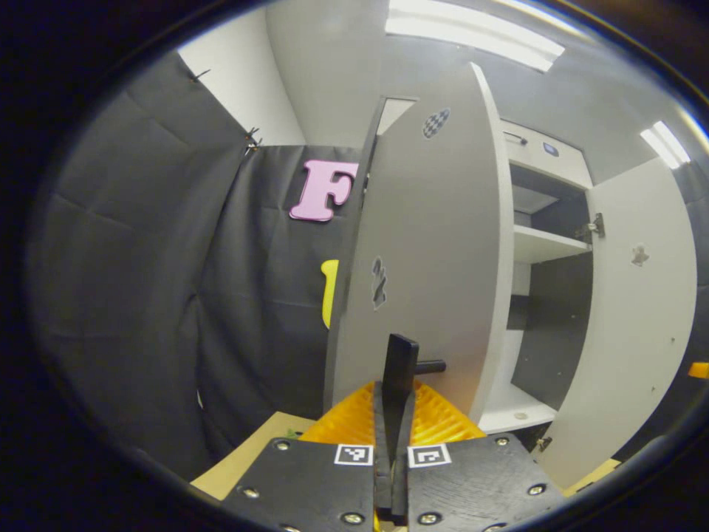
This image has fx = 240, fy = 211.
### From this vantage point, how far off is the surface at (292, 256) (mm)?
About 652 millimetres.

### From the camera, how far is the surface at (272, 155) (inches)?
Depth: 27.1 inches.

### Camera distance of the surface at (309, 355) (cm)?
Around 62.5 centimetres.

